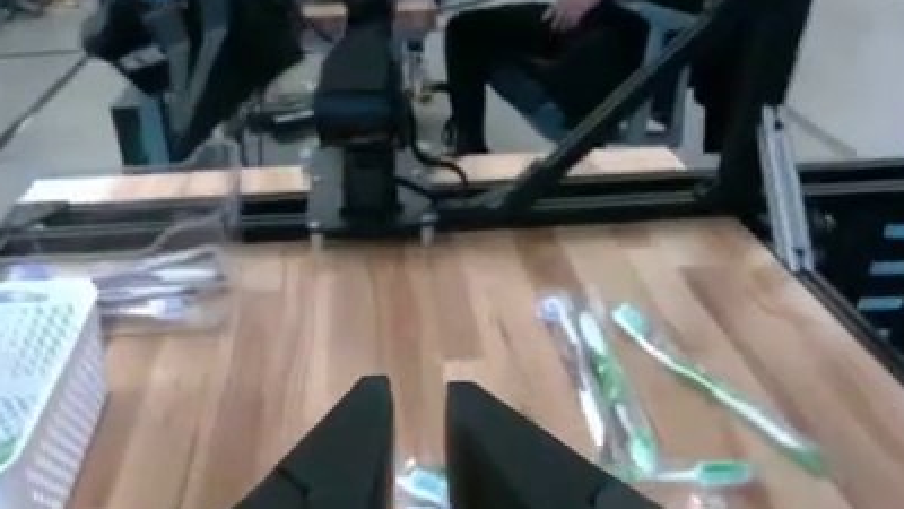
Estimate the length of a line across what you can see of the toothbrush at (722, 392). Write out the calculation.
True size ~ 18.4 cm
Endpoints: (615, 311), (826, 470)
Size in the image = sqrt((826 - 615)**2 + (470 - 311)**2) = 264 px
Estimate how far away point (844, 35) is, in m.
4.038
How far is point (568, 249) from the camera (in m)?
0.684
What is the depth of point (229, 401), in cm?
53.1
